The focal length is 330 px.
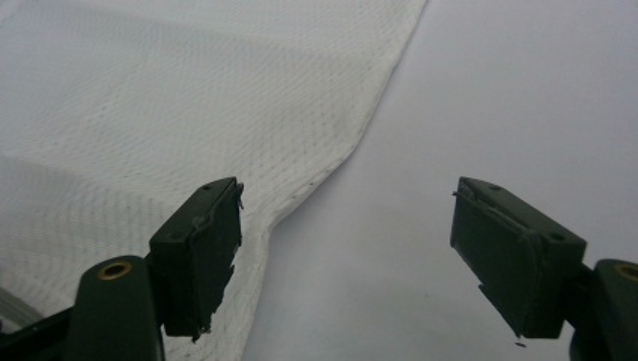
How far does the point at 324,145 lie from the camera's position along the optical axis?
0.667ft

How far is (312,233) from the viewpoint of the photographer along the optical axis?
0.572ft

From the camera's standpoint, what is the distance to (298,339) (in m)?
0.147

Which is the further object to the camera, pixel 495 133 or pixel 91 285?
pixel 495 133

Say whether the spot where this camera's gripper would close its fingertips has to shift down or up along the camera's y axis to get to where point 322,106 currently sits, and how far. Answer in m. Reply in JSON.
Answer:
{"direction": "up", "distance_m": 0.056}

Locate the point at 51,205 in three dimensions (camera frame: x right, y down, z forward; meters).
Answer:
(-0.159, 0.015, 0.194)

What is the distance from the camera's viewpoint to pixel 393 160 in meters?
0.194

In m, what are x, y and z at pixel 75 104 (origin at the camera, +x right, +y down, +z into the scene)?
(-0.179, -0.056, 0.239)

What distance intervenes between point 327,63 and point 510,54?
0.426 ft

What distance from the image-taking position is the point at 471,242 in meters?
0.088

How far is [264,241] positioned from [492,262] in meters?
0.114

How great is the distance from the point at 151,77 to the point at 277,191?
0.486 ft

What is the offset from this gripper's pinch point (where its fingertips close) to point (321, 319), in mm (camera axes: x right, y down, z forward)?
(-8, 58, 38)

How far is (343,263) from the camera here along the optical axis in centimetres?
16.4

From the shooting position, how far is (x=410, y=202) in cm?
18.0

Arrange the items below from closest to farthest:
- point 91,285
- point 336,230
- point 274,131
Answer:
point 91,285 → point 336,230 → point 274,131

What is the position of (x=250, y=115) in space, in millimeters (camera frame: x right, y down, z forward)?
(-46, -44, 221)

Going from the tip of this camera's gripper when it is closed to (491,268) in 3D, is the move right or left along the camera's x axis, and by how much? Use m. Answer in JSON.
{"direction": "right", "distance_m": 0.034}

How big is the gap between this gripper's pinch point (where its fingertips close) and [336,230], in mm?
65

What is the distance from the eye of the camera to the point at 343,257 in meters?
0.166

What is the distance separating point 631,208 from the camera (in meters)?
0.169

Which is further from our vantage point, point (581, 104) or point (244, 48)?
point (244, 48)

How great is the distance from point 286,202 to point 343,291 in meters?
0.056

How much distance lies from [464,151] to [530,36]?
118mm

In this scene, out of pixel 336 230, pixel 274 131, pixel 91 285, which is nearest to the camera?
pixel 91 285

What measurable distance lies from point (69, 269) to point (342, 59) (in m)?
0.212
